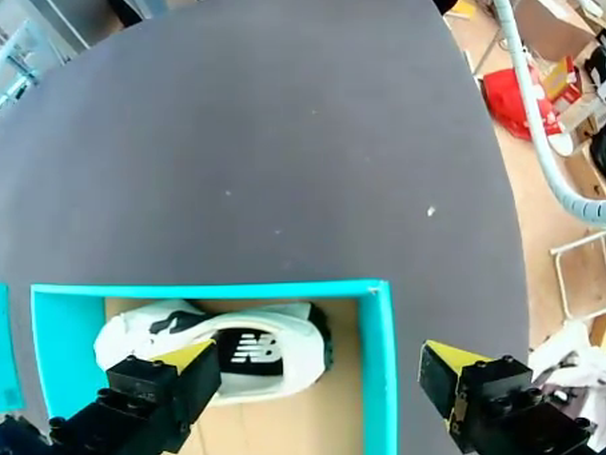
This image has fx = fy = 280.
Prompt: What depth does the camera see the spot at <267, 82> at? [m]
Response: Somewhere near 0.387 m.

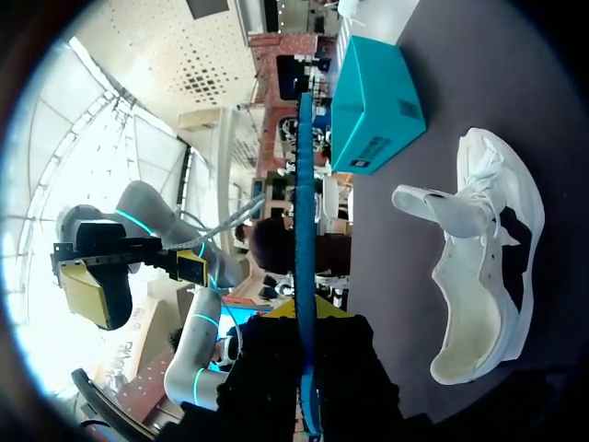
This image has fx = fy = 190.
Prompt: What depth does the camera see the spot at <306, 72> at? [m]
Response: Somewhere near 5.029 m.

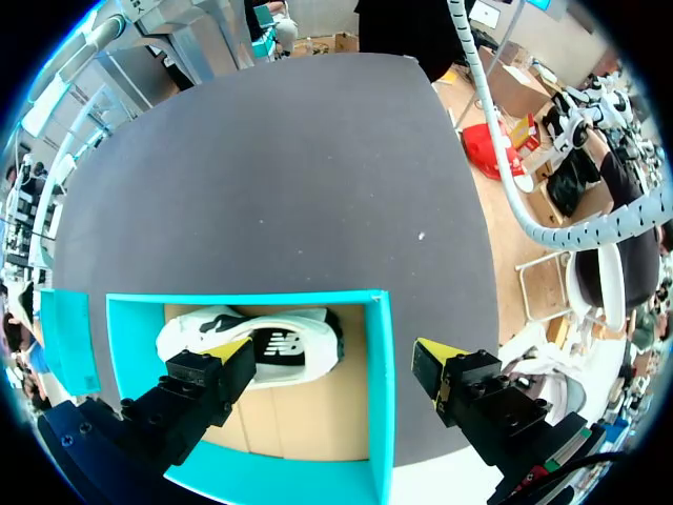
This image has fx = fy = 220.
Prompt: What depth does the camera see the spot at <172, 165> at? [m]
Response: Somewhere near 0.378 m.

